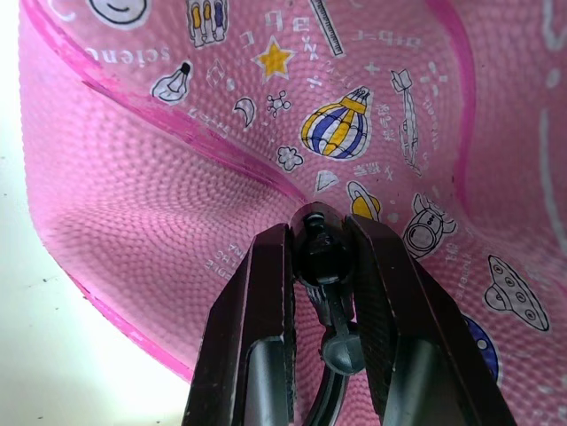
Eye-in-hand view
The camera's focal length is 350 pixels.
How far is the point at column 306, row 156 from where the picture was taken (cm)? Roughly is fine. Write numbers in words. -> Eleven centimetres.
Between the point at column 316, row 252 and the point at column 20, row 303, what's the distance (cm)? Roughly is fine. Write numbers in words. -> Eleven centimetres.
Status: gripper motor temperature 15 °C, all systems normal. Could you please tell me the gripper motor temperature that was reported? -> The reported gripper motor temperature is 15 °C.
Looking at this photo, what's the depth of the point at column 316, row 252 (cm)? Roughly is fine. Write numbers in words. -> Nine centimetres.
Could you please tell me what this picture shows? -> It shows a black gripper with a glossy black object between its jaws, over pink mesh material printed with cartoon drawings.
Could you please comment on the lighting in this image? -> The lighting is bright on the pale surface at the left and dimmer towards the right.
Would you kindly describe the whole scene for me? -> A pink mesh item with brighter pink edging fills most of the view, and part of it is printed with small drawings such as a hot air balloon, a star and a rocket. Two dark gripper fingers reach in from the bottom, with a shiny black object between them. A pale surface is visible along the left side.
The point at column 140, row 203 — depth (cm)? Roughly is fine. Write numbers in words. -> Nine centimetres.
